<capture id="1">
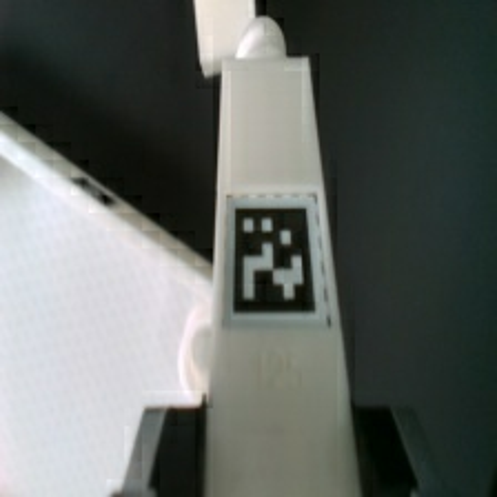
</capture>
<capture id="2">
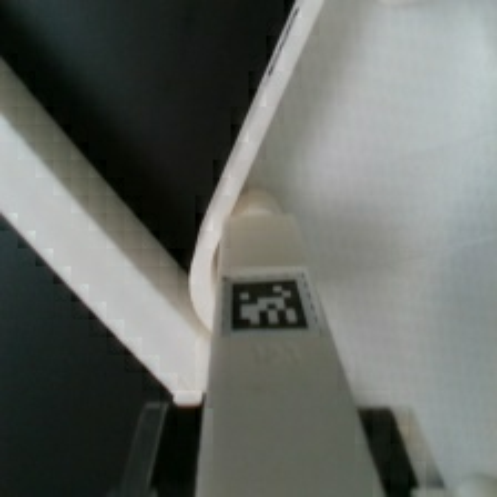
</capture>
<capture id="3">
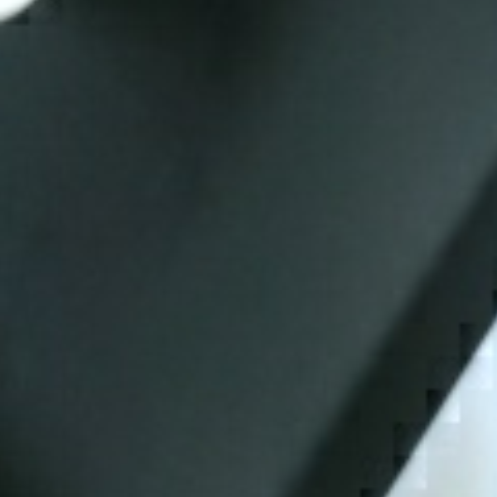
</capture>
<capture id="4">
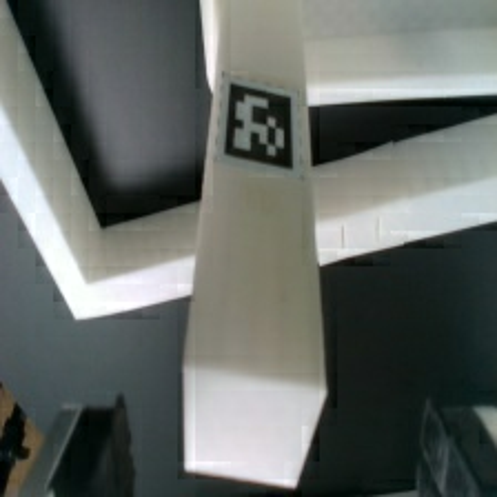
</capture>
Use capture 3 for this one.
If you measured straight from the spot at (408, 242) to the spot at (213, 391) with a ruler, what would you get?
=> about 1.9 inches
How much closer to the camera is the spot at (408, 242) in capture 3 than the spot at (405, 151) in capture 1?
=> 3.1 inches
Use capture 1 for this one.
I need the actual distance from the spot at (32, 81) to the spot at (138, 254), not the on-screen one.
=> about 3.3 inches
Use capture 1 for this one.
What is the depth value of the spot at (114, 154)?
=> about 8.4 inches
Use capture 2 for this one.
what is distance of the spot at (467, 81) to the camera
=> about 6.7 inches
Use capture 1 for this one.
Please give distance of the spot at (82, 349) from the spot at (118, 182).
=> about 2.5 inches
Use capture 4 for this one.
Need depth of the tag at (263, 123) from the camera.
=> about 4.2 inches
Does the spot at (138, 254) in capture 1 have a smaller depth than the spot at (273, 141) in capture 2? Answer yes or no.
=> no
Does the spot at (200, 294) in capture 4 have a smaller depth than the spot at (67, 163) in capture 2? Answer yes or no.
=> yes
